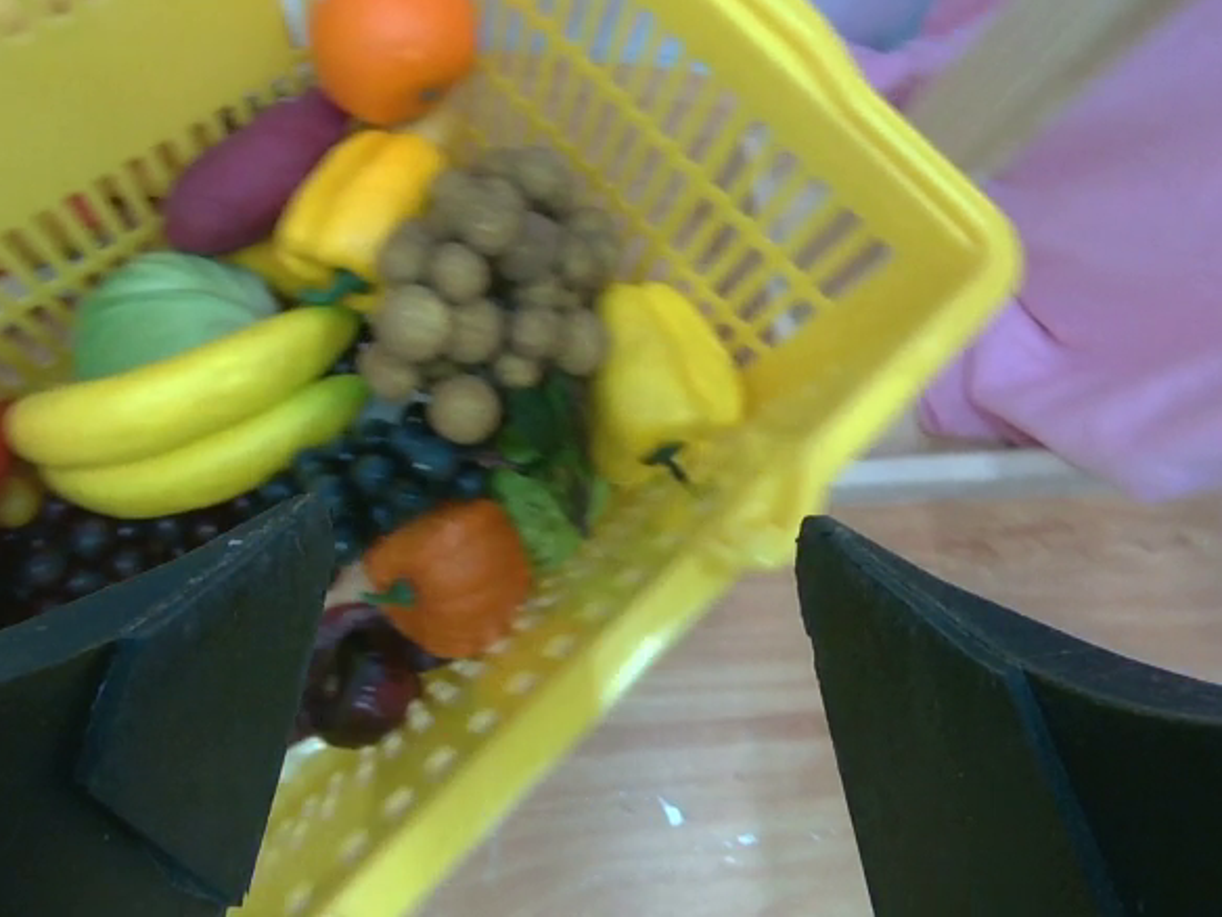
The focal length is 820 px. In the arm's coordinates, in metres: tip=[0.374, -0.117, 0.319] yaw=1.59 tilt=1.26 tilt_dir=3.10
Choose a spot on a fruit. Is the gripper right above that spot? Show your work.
Fruit: at (396, 17)
Going straight down, the gripper lands at: (478, 649)
Error right in the image ≈ -0.056 m
Error up in the image ≈ 0.249 m
Image right, in the arm's axes = (cos(yaw), sin(yaw)) = (cos(1.59), sin(1.59)) = (-0.019, 1.000)
Image up, in the arm's axes = (-sin(yaw), cos(yaw)) = (-1.000, -0.019)
Move = error right · image right + error up · image up = -0.056 · (-0.019, 1.000) + 0.249 · (-1.000, -0.019) = (-0.248, -0.061) m
Goal = tip + move = (0.374, -0.117) + (-0.248, -0.061) = (0.126, -0.178) m
Length of the move = √((-0.248)² + (-0.061)²) = 0.255 m
Lined up (within 0.02 m)? 0.255 ≥ 0.02, so no
